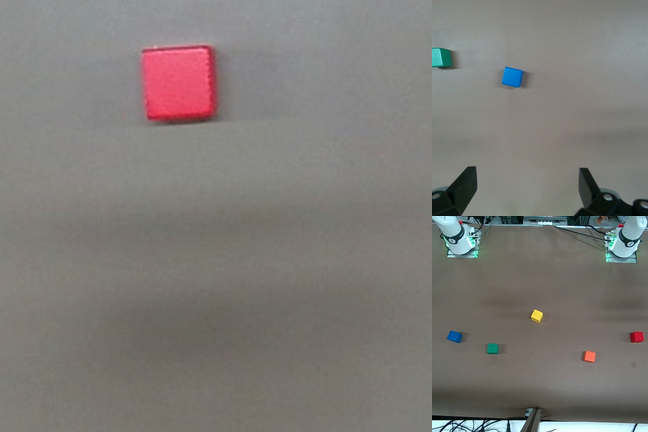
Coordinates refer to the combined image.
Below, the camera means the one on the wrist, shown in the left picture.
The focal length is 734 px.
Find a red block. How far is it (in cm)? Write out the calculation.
Location: (182, 83)
Endpoints: (177, 46), (182, 122)
Apparent span = sqrt((182 - 177)**2 + (122 - 46)**2) = 76 px
Actual span ~ 5.4 cm
Depth = focal length * actual span / apparent span = 734 * 5.4 / 76 = 52.2 cm
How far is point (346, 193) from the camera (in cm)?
57.1
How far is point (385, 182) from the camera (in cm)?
56.8
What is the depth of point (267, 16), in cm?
54.8
